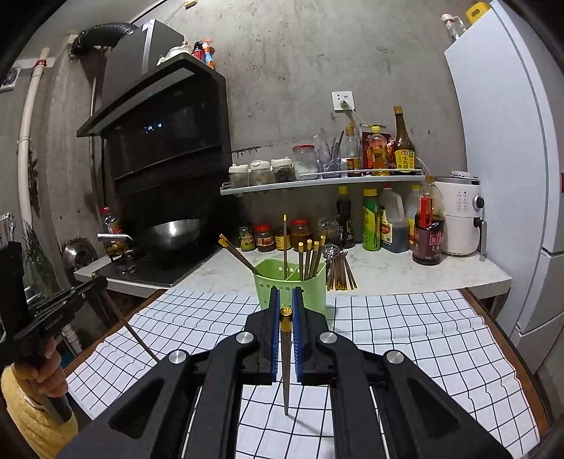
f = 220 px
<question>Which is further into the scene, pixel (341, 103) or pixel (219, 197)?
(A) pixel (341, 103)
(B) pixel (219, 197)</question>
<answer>(B)</answer>
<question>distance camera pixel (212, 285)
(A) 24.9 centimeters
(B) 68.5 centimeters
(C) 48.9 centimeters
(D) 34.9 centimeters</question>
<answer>(B)</answer>
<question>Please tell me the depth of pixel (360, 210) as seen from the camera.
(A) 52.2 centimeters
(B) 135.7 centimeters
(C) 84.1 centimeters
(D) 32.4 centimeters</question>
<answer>(C)</answer>
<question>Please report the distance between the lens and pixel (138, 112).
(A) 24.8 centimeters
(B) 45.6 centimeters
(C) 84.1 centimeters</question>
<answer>(C)</answer>
